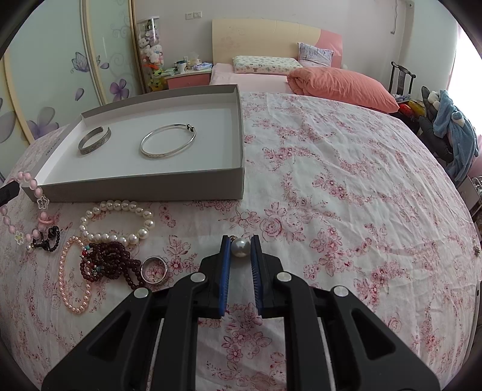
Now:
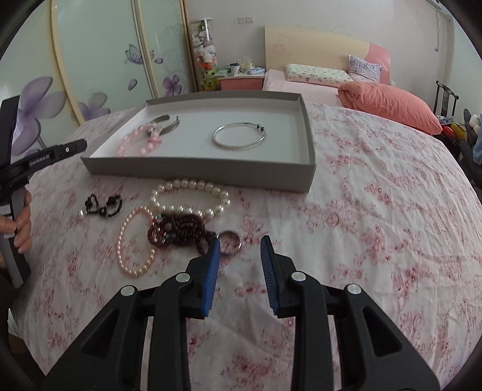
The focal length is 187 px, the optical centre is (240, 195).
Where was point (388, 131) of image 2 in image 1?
[340, 114]
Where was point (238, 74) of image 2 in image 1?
[185, 71]
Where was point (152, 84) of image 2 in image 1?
[99, 91]
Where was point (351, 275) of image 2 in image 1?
hidden
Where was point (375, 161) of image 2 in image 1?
[325, 149]
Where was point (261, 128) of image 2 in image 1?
[190, 129]
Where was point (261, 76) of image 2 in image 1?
[209, 71]
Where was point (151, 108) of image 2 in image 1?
[87, 120]
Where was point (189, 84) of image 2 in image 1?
[137, 86]
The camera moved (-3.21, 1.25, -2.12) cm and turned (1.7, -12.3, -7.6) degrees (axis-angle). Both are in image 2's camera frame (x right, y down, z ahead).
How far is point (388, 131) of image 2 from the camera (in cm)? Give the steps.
Same point in image 1: (340, 114)
Lens distortion: too large to triangulate
Depth ≈ 26.2 cm
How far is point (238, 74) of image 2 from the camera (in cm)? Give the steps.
Same point in image 1: (185, 71)
Lens distortion: too large to triangulate
Depth ≈ 165.2 cm
